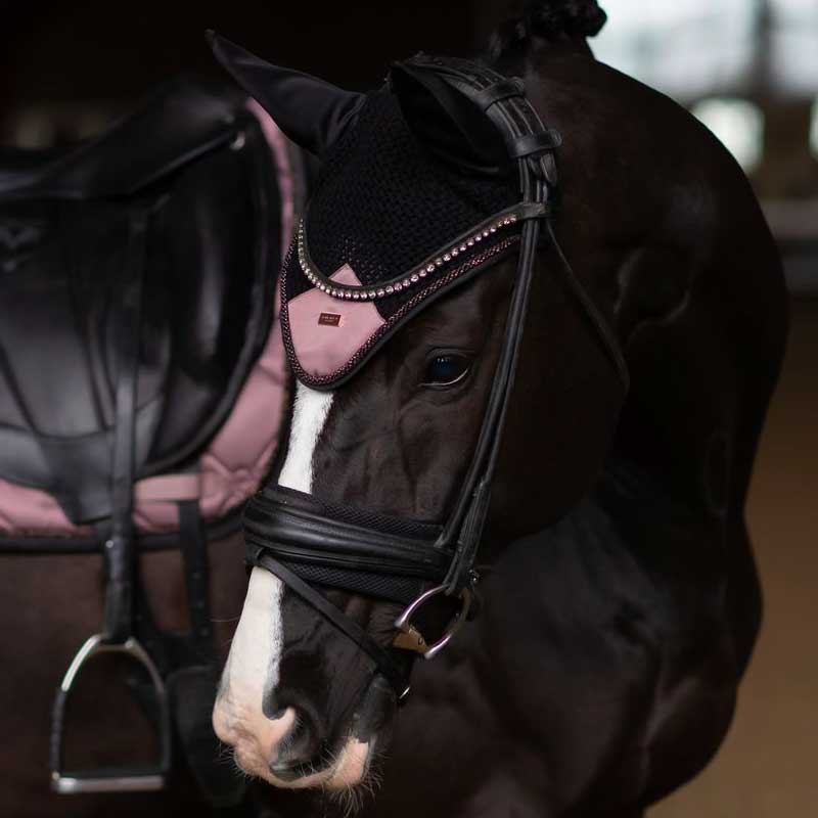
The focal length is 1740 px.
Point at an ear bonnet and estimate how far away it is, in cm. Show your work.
Location: (382, 207)
Edge pixels: (346, 378), (401, 65)
Span in pixels = sqrt((401 - 346)**2 + (378 - 65)**2) = 318 px
True span ~ 28.3 cm
Distance from the camera = focal length * true span / span in pixels = 1740 * 28.3 / 318 = 154.8 cm
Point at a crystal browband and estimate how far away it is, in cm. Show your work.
Location: (415, 271)
Edge pixels: (315, 285), (540, 214)
Span in pixels = sqrt((540 - 315)**2 + (285 - 214)**2) = 236 px
True span ~ 20.8 cm
Distance from the camera = focal length * true span / span in pixels = 1740 * 20.8 / 236 = 153.4 cm
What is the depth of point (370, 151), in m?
1.582
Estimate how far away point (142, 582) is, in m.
1.949
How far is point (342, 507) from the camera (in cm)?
151.3
